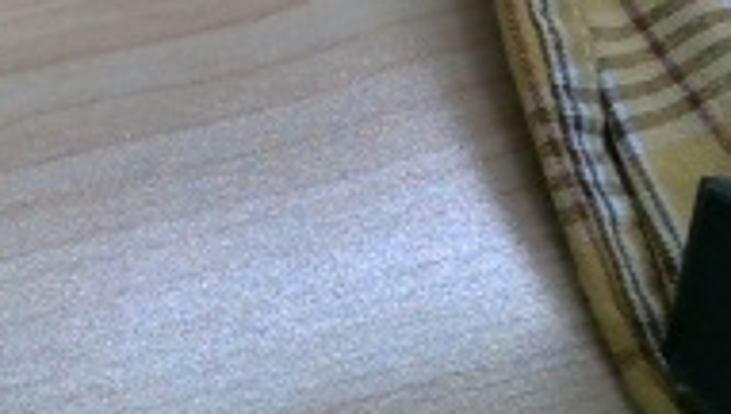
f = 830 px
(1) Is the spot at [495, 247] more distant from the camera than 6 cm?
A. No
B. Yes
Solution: B
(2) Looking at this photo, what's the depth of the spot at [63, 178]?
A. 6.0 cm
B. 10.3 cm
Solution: B
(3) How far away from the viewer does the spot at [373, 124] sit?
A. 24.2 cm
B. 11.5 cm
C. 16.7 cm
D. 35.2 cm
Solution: B
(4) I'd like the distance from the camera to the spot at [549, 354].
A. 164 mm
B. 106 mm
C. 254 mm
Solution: B
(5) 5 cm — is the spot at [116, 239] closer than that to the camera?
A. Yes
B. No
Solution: B
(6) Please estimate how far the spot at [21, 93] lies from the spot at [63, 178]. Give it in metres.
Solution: 0.014 m
